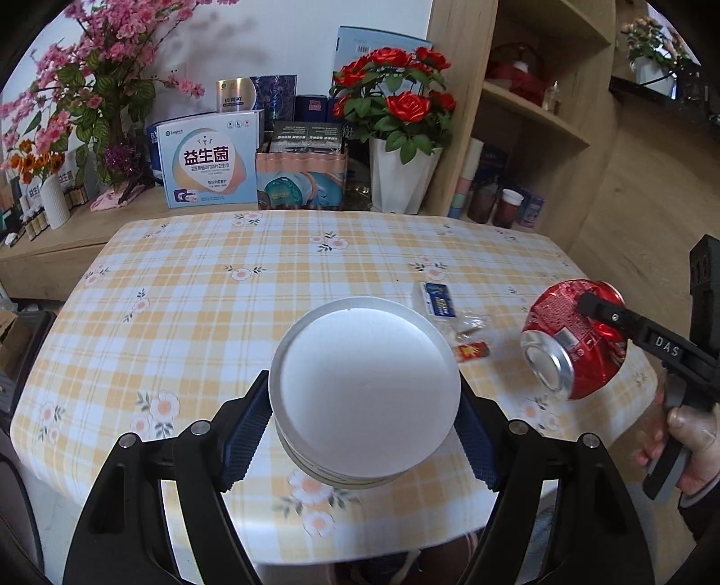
Of the spot at (273,289) and the spot at (174,168), the more distant from the viewpoint is the spot at (174,168).
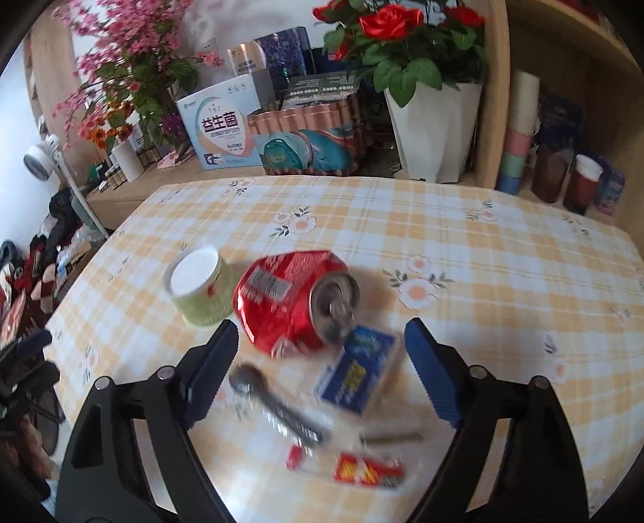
Of the spot at (373,227) and the spot at (257,273), the more distant from the viewpoint is the spot at (373,227).
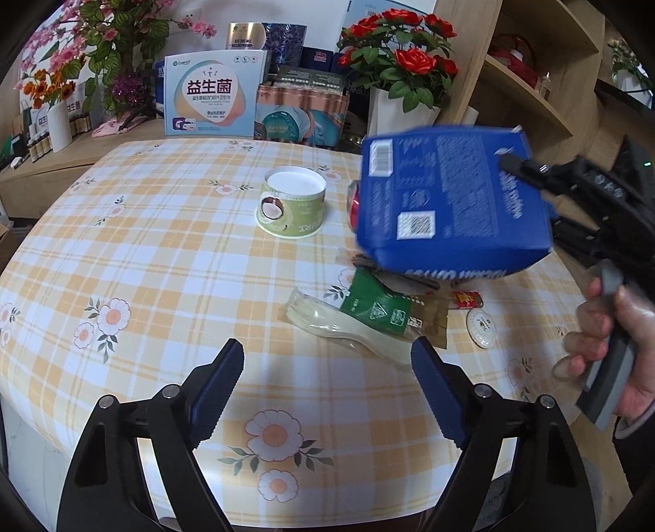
Of the spot at (201,461) and the spot at (158,318), the more distant from the viewpoint is the spot at (158,318).
